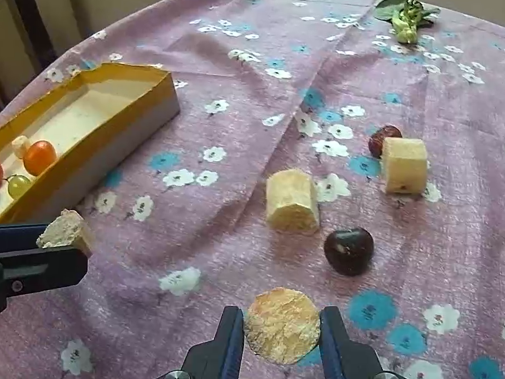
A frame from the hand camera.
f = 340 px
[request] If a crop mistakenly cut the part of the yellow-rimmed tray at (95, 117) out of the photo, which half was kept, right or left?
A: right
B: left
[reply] A: right
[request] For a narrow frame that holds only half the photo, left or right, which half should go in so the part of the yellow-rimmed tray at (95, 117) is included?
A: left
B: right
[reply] A: left
